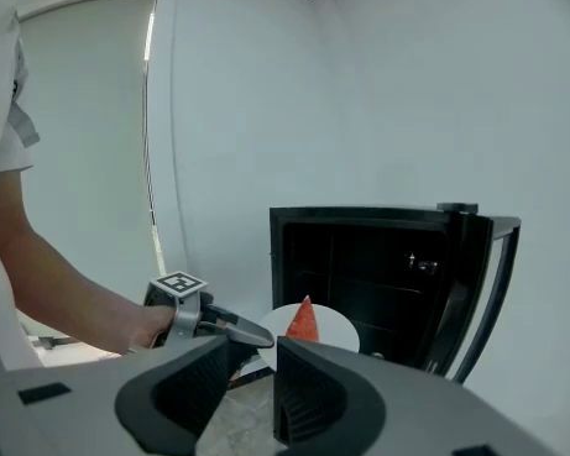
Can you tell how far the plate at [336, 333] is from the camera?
25.0 centimetres

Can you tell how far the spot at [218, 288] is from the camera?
78.0 centimetres

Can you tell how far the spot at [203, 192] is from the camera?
70.5 centimetres

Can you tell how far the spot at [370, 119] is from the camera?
89.4 centimetres

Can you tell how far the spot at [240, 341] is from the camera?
20.7 centimetres

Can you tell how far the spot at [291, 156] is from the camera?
90.1 centimetres

